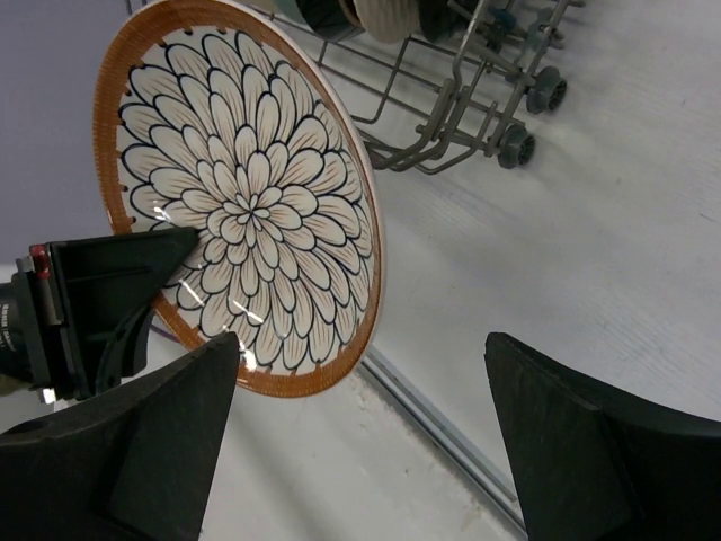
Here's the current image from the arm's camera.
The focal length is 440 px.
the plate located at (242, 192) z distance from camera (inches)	10.1
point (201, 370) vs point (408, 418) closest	point (201, 370)
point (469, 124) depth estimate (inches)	15.9
